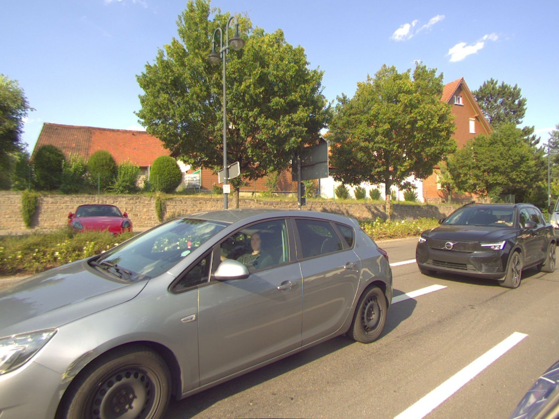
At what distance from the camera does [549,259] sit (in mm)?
8300

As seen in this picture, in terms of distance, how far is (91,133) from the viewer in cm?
3948

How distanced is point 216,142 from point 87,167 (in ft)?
38.9

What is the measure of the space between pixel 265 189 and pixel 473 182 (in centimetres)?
1498

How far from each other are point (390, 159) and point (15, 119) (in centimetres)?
2128

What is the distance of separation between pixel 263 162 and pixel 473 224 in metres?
8.34

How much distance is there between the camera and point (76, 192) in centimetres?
2037

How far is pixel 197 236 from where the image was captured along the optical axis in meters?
3.12

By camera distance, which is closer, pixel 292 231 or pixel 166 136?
pixel 292 231

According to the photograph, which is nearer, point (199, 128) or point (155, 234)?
point (155, 234)

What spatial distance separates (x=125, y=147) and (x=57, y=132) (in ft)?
24.0

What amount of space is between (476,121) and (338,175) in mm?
25245

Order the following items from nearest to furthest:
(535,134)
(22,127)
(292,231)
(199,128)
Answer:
(292,231), (199,128), (22,127), (535,134)

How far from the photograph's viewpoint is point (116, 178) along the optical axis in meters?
21.6

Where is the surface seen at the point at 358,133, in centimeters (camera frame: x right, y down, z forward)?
(387, -360, 1701)

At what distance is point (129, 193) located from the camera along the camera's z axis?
21.8m

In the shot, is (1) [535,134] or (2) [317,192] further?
(1) [535,134]

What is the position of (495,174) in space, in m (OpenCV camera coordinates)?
(14.60, -2.32, 23.73)

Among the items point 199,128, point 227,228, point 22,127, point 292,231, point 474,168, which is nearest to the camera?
point 227,228

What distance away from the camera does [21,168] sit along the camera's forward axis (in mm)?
19279

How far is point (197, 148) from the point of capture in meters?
13.2

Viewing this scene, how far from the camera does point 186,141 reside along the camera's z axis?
43.2 ft

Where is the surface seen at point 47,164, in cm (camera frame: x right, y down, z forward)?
(-1328, -248, 1954)
